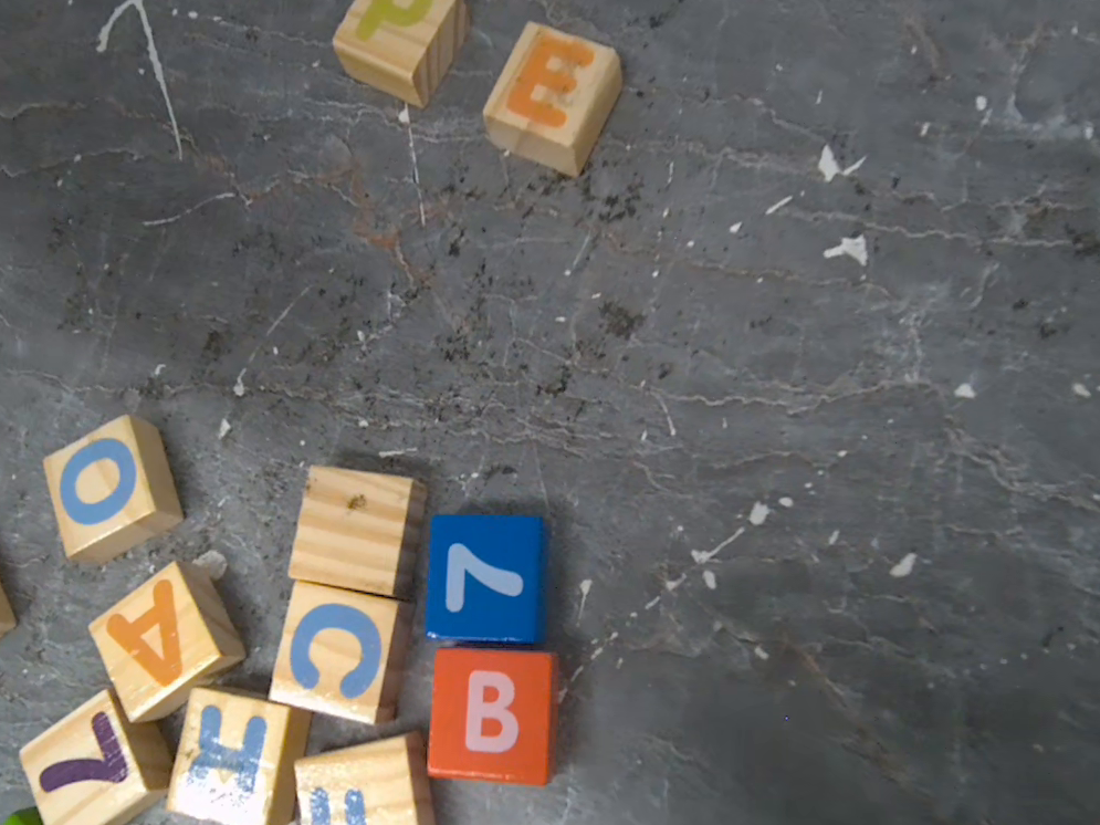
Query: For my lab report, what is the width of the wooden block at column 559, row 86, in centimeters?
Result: Close to 3 centimeters.
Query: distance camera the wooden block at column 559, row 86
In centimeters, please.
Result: Close to 21 centimeters.
